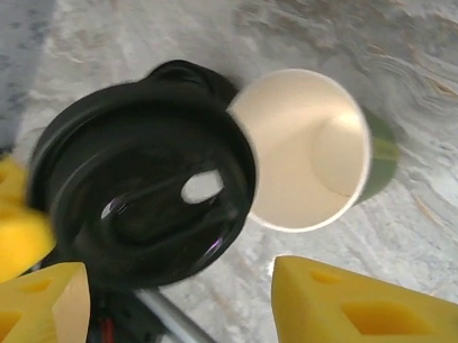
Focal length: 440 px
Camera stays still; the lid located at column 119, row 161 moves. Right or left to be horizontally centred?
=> right
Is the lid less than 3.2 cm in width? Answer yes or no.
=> no
